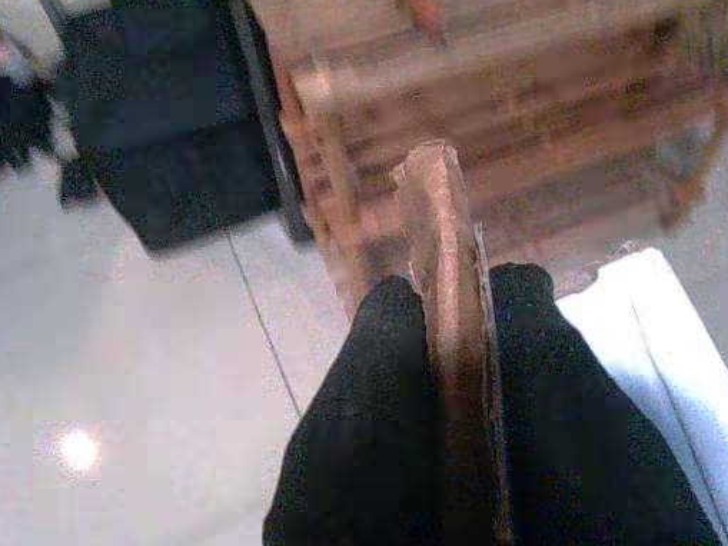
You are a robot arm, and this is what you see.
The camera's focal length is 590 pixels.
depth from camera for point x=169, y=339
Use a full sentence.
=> In camera coordinates, point x=169, y=339 has a depth of 35.2 in.
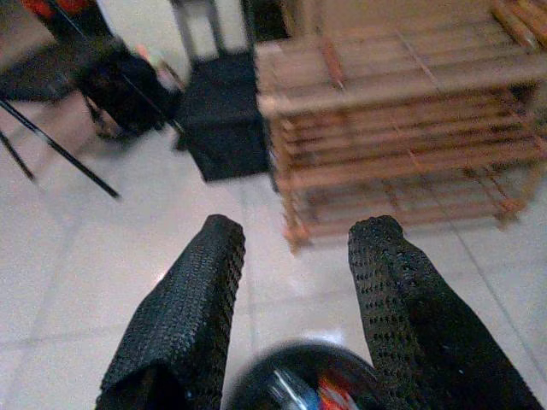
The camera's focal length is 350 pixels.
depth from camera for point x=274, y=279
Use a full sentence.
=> In camera coordinates, point x=274, y=279 has a depth of 34.1 in.
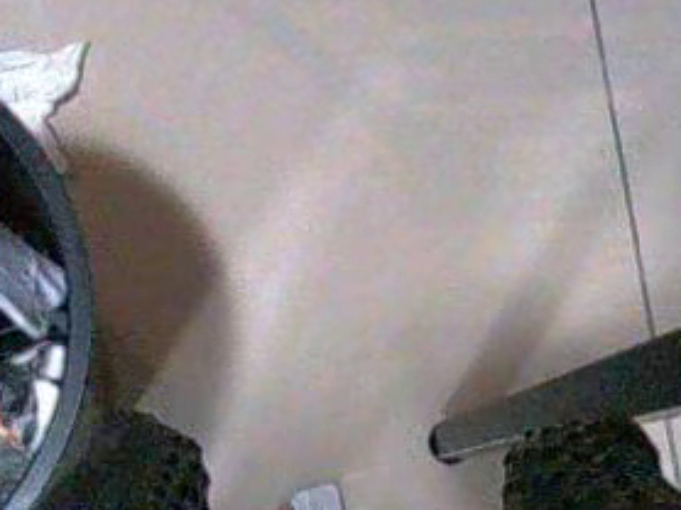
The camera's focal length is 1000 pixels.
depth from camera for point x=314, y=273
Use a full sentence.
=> In camera coordinates, point x=314, y=273 has a depth of 24.8 in.
